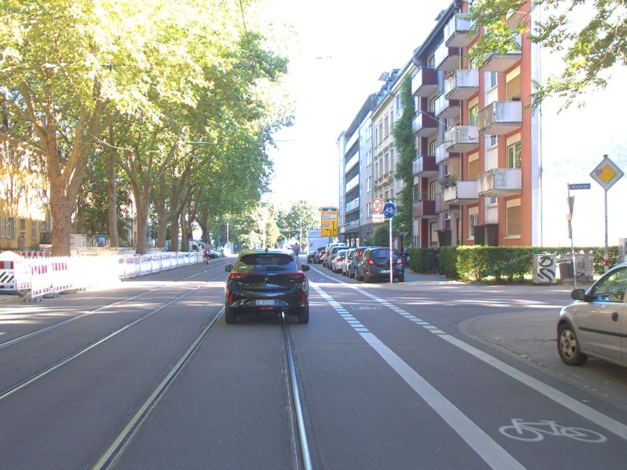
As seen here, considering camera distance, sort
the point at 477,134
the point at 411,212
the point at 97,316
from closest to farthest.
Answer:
1. the point at 97,316
2. the point at 477,134
3. the point at 411,212

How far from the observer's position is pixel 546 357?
35.5 ft

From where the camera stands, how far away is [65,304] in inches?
786

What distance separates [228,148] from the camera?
68135 mm

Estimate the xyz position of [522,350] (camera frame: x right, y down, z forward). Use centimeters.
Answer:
(318, 168, 1144)

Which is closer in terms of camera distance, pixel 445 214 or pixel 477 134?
pixel 477 134

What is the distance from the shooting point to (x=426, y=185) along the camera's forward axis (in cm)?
5430

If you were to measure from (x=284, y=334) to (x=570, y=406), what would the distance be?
6.35 m

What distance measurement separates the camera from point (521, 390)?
8.29 metres

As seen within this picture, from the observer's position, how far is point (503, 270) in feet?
92.8

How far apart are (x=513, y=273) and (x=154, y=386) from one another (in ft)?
72.4

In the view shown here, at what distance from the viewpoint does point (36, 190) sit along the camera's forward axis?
225 ft

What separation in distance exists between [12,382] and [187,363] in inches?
91.2

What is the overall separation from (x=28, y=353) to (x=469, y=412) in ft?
21.5

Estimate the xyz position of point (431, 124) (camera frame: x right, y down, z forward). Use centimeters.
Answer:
(793, -704, 5053)

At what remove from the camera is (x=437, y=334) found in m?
13.5

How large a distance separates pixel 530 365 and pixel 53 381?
20.3 ft

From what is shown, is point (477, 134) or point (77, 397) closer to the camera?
point (77, 397)

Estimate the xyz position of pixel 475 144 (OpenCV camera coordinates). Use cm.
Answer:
(838, -446, 3900)

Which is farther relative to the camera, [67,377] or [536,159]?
[536,159]

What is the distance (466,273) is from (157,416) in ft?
81.5

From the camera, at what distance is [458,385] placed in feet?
27.9

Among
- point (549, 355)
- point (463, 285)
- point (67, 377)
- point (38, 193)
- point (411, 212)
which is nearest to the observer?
point (67, 377)
